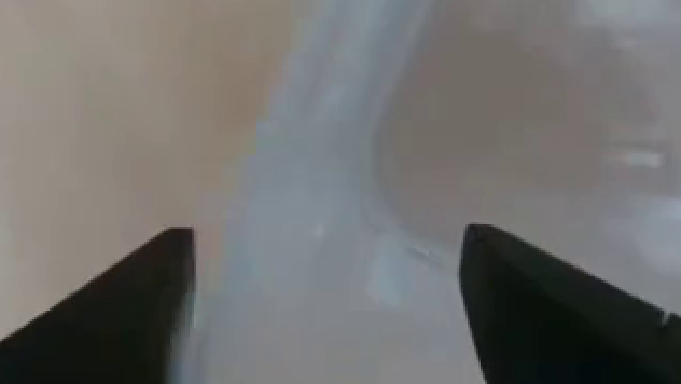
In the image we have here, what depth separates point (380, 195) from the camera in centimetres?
15.6

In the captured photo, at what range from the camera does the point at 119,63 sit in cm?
15.5

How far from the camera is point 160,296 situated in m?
0.08

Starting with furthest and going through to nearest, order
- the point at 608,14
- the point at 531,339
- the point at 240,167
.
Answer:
the point at 240,167 > the point at 608,14 > the point at 531,339

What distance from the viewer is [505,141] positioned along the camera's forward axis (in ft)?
0.49

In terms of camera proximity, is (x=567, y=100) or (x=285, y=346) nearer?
(x=567, y=100)

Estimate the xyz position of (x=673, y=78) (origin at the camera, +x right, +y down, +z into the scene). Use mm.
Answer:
(63, -22, 140)

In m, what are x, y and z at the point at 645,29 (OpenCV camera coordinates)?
(0.058, -0.031, 0.138)

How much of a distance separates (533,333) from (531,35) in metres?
0.07

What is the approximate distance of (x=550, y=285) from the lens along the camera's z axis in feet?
0.28

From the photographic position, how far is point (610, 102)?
0.469ft

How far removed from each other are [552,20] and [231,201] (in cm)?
7.9

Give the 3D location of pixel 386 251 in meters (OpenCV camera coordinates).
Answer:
(0.010, 0.013, 0.160)

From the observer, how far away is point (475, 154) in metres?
0.15

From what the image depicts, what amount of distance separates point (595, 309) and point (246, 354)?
4.32 inches

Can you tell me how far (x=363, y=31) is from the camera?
0.476 ft

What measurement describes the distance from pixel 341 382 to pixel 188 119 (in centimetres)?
7.2

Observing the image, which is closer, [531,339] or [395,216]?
[531,339]

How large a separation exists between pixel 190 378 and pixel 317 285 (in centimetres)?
4.4

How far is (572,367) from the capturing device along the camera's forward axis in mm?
81

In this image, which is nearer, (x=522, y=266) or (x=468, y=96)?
(x=522, y=266)

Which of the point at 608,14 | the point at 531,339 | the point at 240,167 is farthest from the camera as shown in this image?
the point at 240,167

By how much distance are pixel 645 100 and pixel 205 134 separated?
9.1 centimetres
